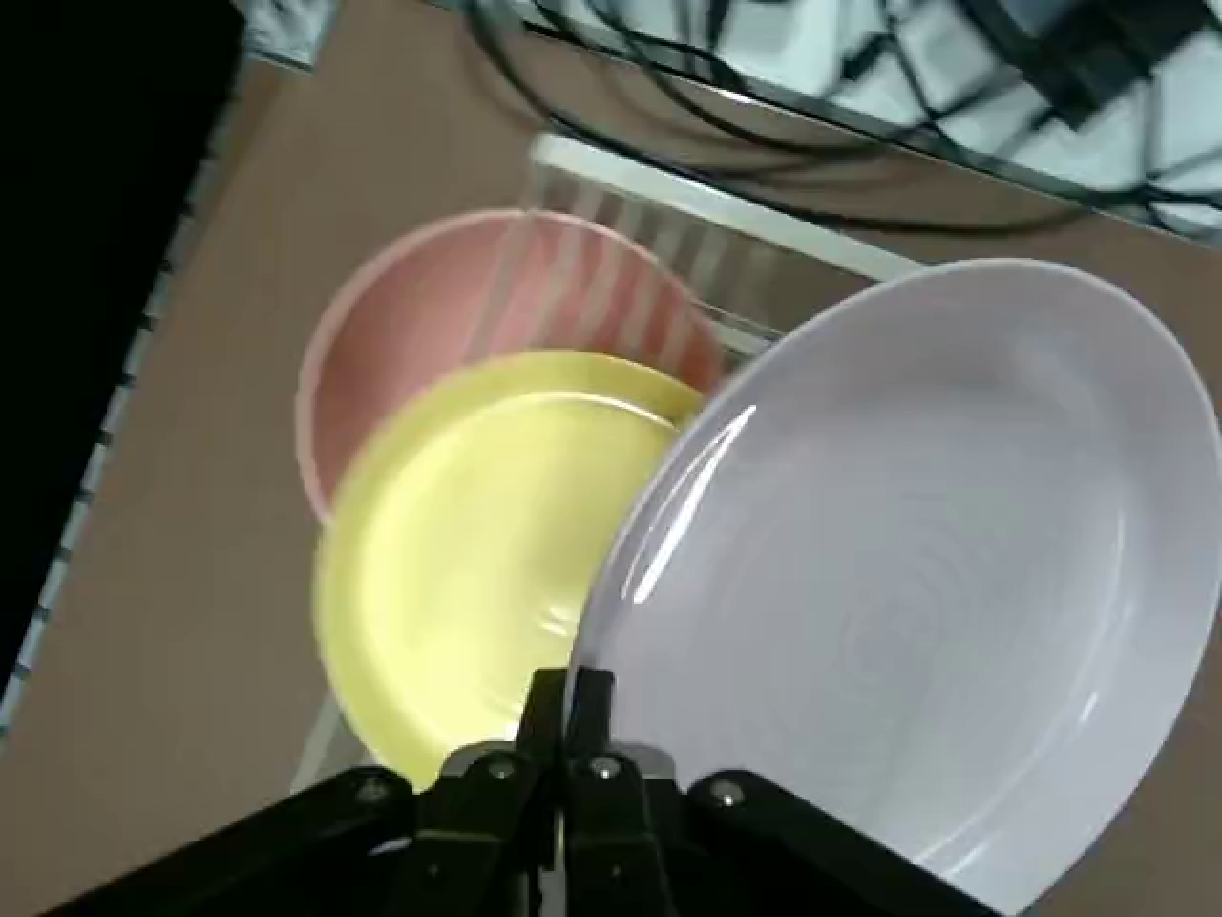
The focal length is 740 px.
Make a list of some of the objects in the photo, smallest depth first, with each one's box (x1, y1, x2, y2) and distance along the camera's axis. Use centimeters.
yellow plate: [315, 352, 699, 787], 30.7 cm
pink plate: [296, 210, 722, 520], 39.1 cm
white dish rack: [290, 136, 920, 791], 47.1 cm

